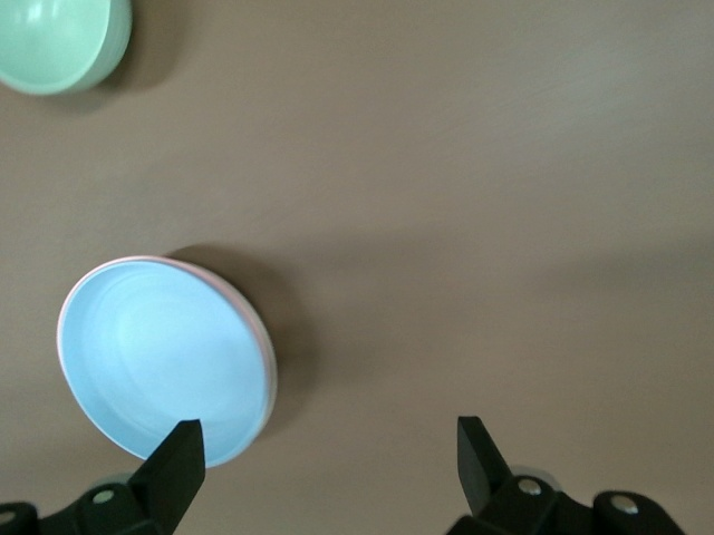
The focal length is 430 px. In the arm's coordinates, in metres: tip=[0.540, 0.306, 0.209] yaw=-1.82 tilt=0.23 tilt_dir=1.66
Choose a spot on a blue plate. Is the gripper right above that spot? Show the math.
Blue plate: at (162, 357)
Spot straight below the gripper: (396, 293)
Gap right in the picture ≈ -0.213 m
Gap up in the picture ≈ -0.063 m
Picture right, in the arm's axes = (cos(yaw), sin(yaw)) = (cos(-1.82), sin(-1.82)) = (-0.247, -0.969)
Picture up, in the arm's axes = (-sin(yaw), cos(yaw)) = (0.969, -0.247)
Move = gap right * picture right + gap up * picture up = -0.213 * (-0.247, -0.969) + (-0.063) * (0.969, -0.247) = (-0.008, 0.222) m
New position = tip + move = (0.540, 0.306) + (-0.008, 0.222) = (0.532, 0.528) m
Distance to move = sqrt((-0.008)^2 + 0.222^2) = 0.222 m
Lined up (within 0.02 m)? 0.222 >= 0.02, so no
